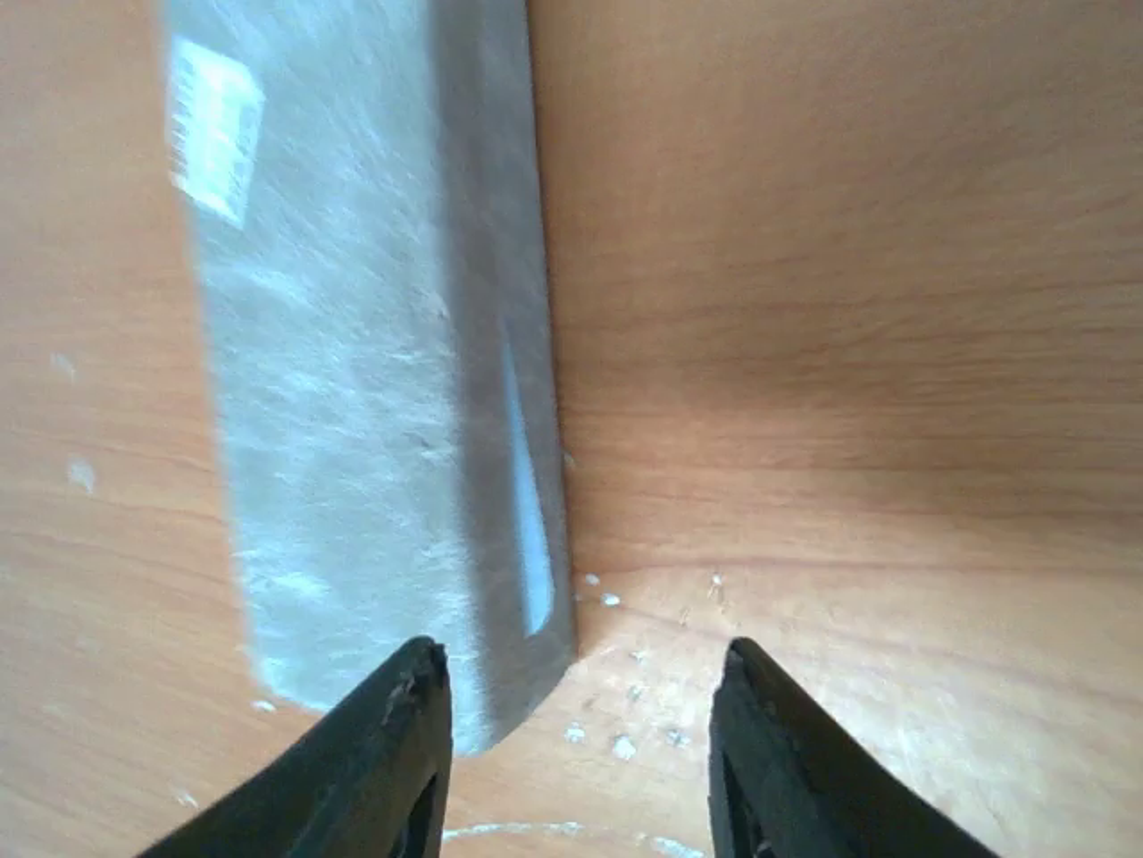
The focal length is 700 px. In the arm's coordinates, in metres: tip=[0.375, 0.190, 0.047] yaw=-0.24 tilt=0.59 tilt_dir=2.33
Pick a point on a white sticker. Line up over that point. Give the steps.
White sticker: at (216, 97)
Where the gripper would land: (701, 557)
Offset right in the image: about -0.081 m
Offset up in the image: about 0.087 m
Image right, in the arm's axes = (cos(yaw), sin(yaw)) = (cos(-0.24), sin(-0.24)) = (0.971, -0.238)
Image up, in the arm's axes = (-sin(yaw), cos(yaw)) = (0.238, 0.971)
Move = offset right * image right + offset up * image up = -0.081 * (0.971, -0.238) + 0.087 * (0.238, 0.971) = (-0.058, 0.104) m
New position = tip + move = (0.375, 0.190) + (-0.058, 0.104) = (0.317, 0.294) m
Distance to move = sqrt((-0.058)^2 + 0.104^2) = 0.119 m
Lined up already (within 0.02 m)? 0.119 >= 0.02, so no
